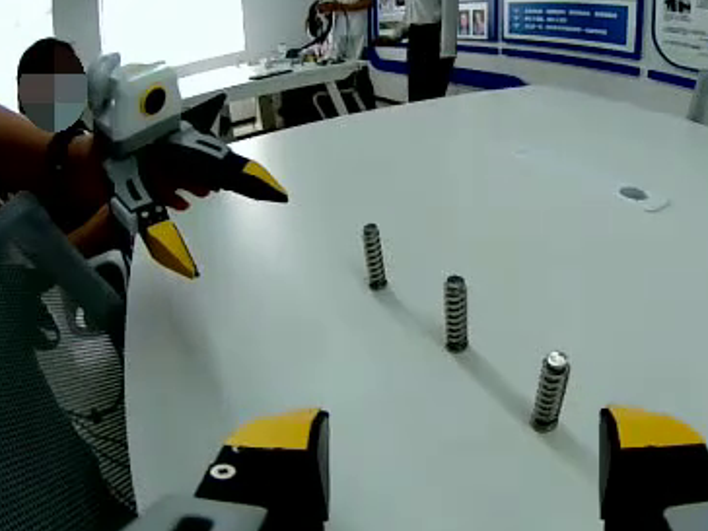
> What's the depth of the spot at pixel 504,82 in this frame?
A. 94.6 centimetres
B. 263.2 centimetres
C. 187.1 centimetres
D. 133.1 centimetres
B. 263.2 centimetres
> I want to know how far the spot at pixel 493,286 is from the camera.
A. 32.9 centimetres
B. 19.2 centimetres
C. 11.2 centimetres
A. 32.9 centimetres
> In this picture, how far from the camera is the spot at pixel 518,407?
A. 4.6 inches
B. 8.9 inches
B. 8.9 inches
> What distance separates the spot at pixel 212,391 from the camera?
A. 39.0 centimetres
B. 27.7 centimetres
B. 27.7 centimetres
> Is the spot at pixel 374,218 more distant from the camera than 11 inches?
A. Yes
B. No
A. Yes
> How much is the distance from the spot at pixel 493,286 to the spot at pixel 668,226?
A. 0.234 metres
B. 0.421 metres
A. 0.234 metres
